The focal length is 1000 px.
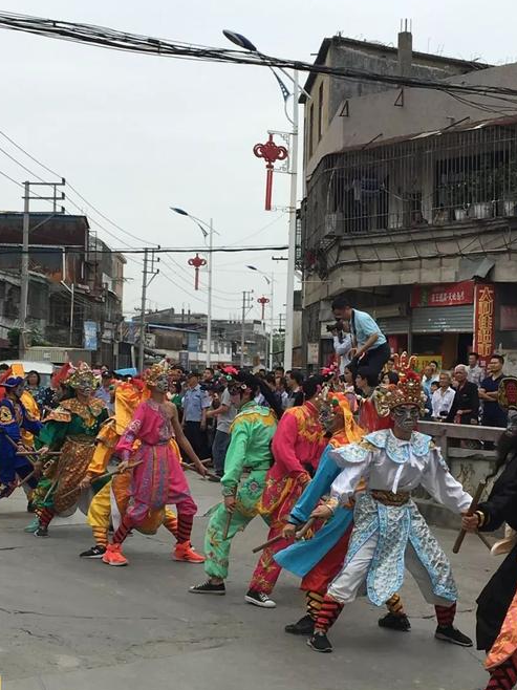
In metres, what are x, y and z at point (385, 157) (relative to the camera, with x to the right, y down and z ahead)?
(3.10, -4.57, 24.56)

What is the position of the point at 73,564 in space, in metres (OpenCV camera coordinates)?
(-1.64, 1.95, 8.74)

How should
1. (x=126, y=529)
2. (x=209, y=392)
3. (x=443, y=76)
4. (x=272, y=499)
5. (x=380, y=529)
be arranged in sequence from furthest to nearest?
(x=443, y=76) → (x=209, y=392) → (x=126, y=529) → (x=272, y=499) → (x=380, y=529)

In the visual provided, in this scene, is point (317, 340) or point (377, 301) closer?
point (377, 301)

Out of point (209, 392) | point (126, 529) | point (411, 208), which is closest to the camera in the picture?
point (126, 529)

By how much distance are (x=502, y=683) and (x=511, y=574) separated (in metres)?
0.58

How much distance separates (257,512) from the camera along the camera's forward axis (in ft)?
25.0

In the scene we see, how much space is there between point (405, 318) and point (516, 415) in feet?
62.2

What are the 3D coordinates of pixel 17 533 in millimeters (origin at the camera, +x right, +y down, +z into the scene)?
(-2518, 1965, 10298)

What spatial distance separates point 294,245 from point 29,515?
1268 centimetres

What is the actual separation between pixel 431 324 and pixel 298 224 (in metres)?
11.0

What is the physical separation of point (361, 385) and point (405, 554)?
1972 mm

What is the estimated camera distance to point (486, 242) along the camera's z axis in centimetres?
2154

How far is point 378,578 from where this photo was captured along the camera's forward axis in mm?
6164

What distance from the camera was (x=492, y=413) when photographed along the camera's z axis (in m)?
13.1

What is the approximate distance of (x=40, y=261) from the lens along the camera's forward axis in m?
58.9

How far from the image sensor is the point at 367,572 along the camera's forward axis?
20.5ft

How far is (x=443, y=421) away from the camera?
14.0m

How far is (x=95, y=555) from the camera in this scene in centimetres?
909

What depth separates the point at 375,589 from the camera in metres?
6.09

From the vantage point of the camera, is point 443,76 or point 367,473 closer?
point 367,473

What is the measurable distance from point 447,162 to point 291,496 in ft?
56.5
